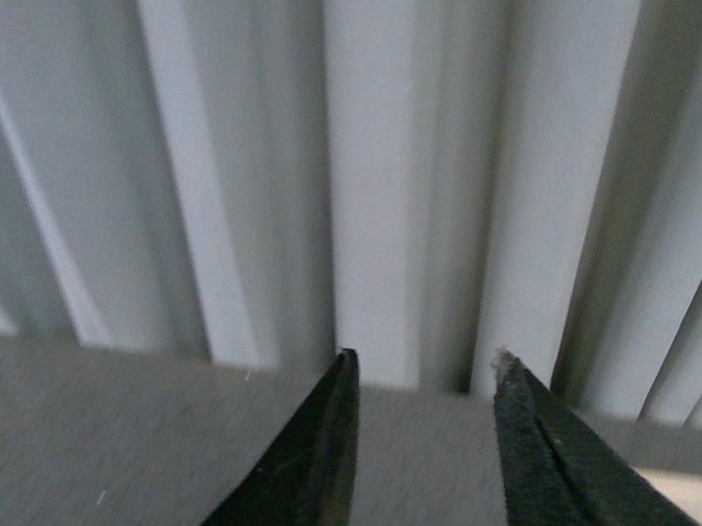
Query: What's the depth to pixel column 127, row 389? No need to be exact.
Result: 48 centimeters
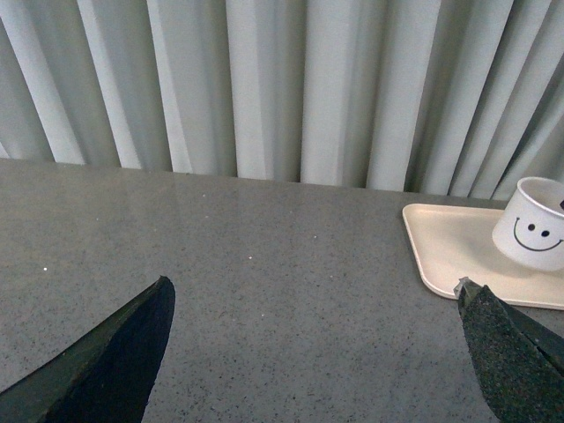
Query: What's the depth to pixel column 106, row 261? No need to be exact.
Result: 48 centimeters
